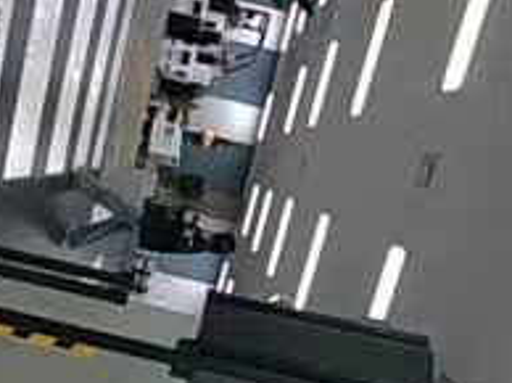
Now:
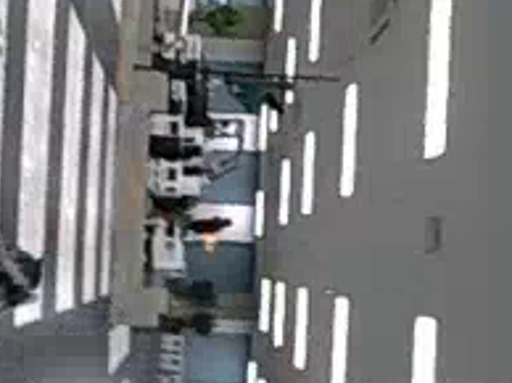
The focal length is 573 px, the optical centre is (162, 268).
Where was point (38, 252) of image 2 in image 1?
[36, 111]
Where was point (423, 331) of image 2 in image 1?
[393, 259]
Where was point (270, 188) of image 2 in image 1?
[281, 93]
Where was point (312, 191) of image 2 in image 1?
[323, 104]
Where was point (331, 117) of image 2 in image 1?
[359, 29]
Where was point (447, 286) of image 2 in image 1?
[426, 221]
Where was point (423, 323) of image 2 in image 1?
[395, 252]
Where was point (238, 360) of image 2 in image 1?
[214, 258]
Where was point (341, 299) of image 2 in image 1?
[324, 217]
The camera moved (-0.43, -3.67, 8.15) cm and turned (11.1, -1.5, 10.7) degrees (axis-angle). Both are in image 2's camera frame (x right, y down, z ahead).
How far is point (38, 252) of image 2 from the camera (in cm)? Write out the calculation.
Same point in image 1: (36, 111)
Lens distortion: small
With the camera's turn undone = (36, 111) rotated by (-11.1, 1.5, -10.7) degrees = (39, 249)
Disparity in y = 249 - 252 = -3 px, too small to triangulate
Estimated depth ~ 350.4 cm
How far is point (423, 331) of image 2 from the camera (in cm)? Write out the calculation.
Same point in image 1: (393, 259)
Lens distortion: small
With the camera's turn undone = (393, 259) rotated by (-11.1, 1.5, -10.7) degrees = (417, 325)
Disparity in x = 417 - 423 = -6 px, too small to triangulate
Estimated depth ~ 411.6 cm
